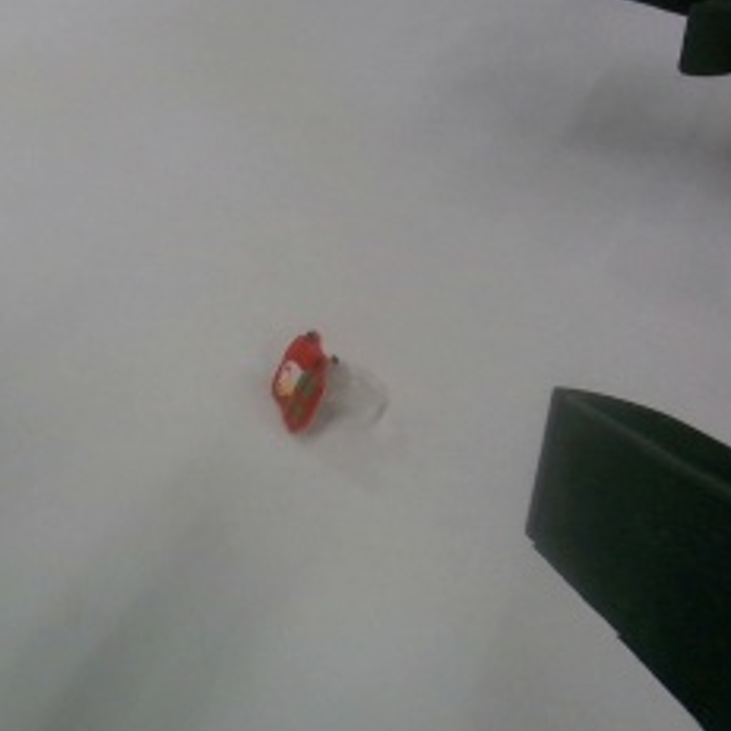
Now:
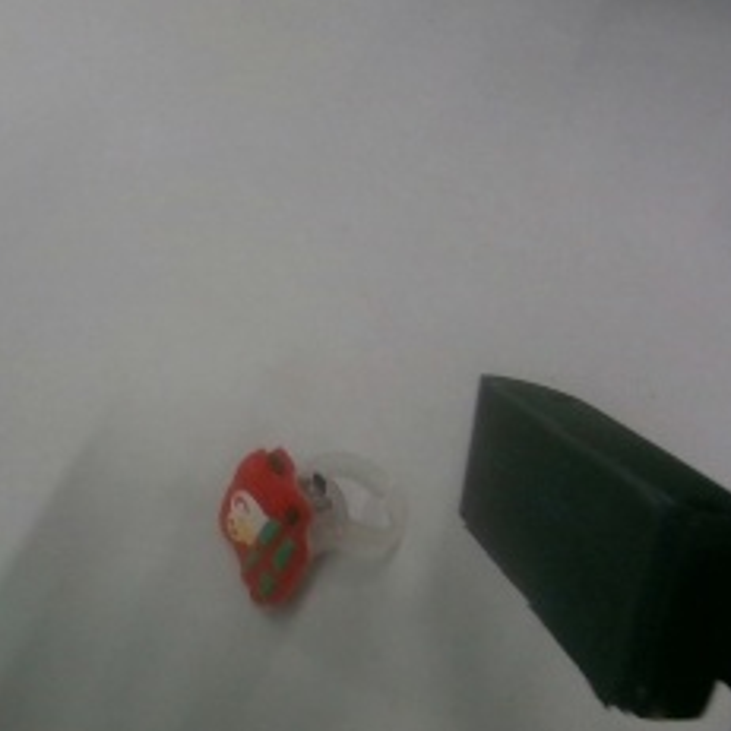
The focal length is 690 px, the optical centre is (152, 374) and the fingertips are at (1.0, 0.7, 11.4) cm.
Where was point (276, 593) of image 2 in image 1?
[304, 419]
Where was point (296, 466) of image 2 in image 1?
[322, 340]
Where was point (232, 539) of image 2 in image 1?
[278, 396]
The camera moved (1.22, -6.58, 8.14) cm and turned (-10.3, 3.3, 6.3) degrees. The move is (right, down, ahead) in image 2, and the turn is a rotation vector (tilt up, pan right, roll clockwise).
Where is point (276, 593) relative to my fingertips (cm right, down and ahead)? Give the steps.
Match in image 1: (304, 419)
Lens distortion: small
Corrected for the turn = (304, 419) rotated by (10.3, -3.3, -6.3) degrees = (261, 280)
Disparity in y = 280 - 593 = -313 px
Pixels from centre = 280 - 374 = -94 px
Depth = (focal length · move down - pixels from centre · move ahead) / disparity = (690 · (-6.58) - (-94) · 8.14) / (-313) = (-4540.2 - (-765.16)) / (-313) = -3775.04 / (-313) = 12.1 cm
Right of the camera = (x - centre x) · depth / focal length = (276 - 152) · 12.1 / 690 = 2.2 cm
Down from the camera = (y - centre y) · depth / focal length = (593 - 374) · 12.1 / 690 = 3.8 cm
From the fingertips = (right, down, depth) - fingertips = (2.2, 3.8, 12.1) - (1.0, 0.7, 11.4) = (1.2, 3.1, 0.7) cm
Between the fingers? no
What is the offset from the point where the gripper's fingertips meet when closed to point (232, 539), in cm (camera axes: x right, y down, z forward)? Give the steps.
Match in image 1: (278, 396)
Lens distortion: small
Corrected for the turn = (278, 396) rotated by (10.3, -3.3, -6.3) degrees = (233, 260)
Disparity in y = 260 - 539 = -279 px
Pixels from centre = 260 - 374 = -114 px
Depth = (focal length · move down - pixels from centre · move ahead) / disparity = (690 · (-6.58) - (-114) · 8.14) / (-279) = (-4540.2 - (-927.96)) / (-279) = -3612.24 / (-279) = 12.9 cm
Right of the camera = (x - centre x) · depth / focal length = (232 - 152) · 12.9 / 690 = 1.5 cm
Down from the camera = (y - centre y) · depth / focal length = (539 - 374) · 12.9 / 690 = 3.1 cm
From the fingertips = (right, down, depth) - fingertips = (1.5, 3.1, 12.9) - (1.0, 0.7, 11.4) = (0.5, 2.4, 1.5) cm
Between the fingers? no
